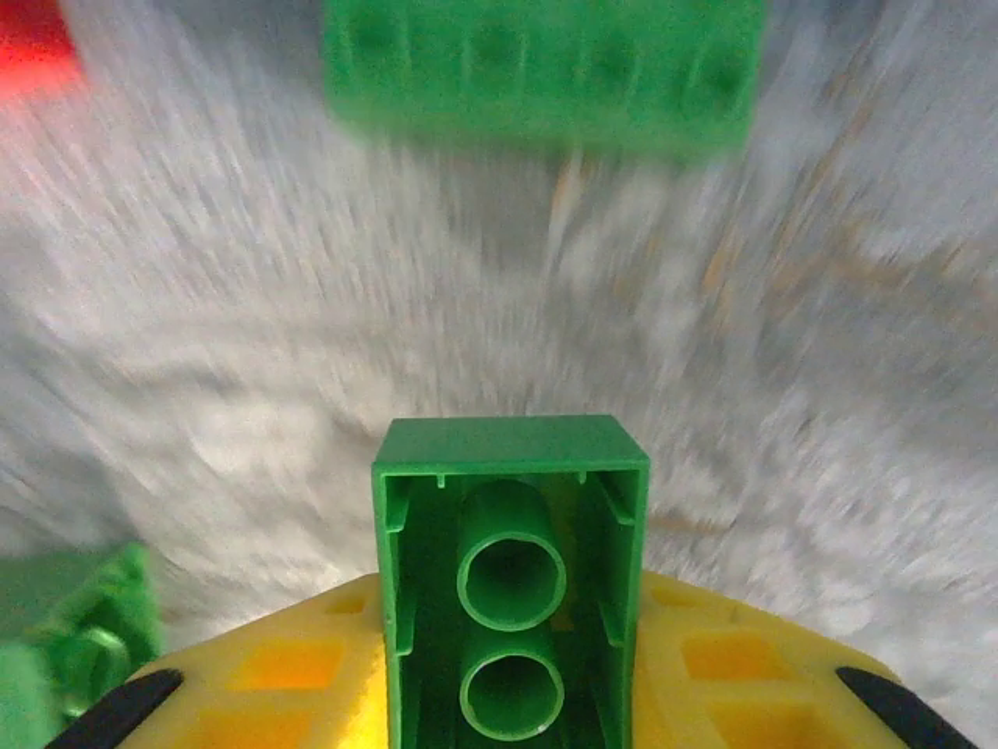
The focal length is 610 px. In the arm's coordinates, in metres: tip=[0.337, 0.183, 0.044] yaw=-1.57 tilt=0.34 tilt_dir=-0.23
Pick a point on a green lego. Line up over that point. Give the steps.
Green lego: at (510, 518)
Where the gripper would land: (507, 605)
Error right in the picture: about 0.000 m
Error up in the picture: about 0.019 m
Picture right, in the arm's axes = (cos(yaw), sin(yaw)) = (cos(-1.57), sin(-1.57)) = (0.001, -1.000)
Picture up, in the arm's axes = (-sin(yaw), cos(yaw)) = (1.000, 0.001)
Move = error right * picture right + error up * picture up = 0.000 * (0.001, -1.000) + 0.019 * (1.000, 0.001) = (0.019, 0.000) m
Target = tip + move = (0.337, 0.183) + (0.019, 0.000) = (0.356, 0.183) m
Length of the move = sqrt(0.019^2 + 0.000^2) = 0.019 m
Already lined up (within 0.02 m)? 0.019 < 0.02, so yes
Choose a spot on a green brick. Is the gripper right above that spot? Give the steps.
Green brick: at (646, 77)
Where the gripper would land: (507, 605)
Error right in the picture: about 0.022 m
Error up in the picture: about 0.079 m
Picture right, in the arm's axes = (cos(yaw), sin(yaw)) = (cos(-1.57), sin(-1.57)) = (0.001, -1.000)
Picture up, in the arm's axes = (-sin(yaw), cos(yaw)) = (1.000, 0.001)
Move = error right * picture right + error up * picture up = 0.022 * (0.001, -1.000) + 0.079 * (1.000, 0.001) = (0.079, -0.022) m
Target = tip + move = (0.337, 0.183) + (0.079, -0.022) = (0.416, 0.161) m
Length of the move = sqrt(0.079^2 + (-0.022)^2) = 0.082 m
Lined up (within 0.02 m)? 0.082 >= 0.02, so no
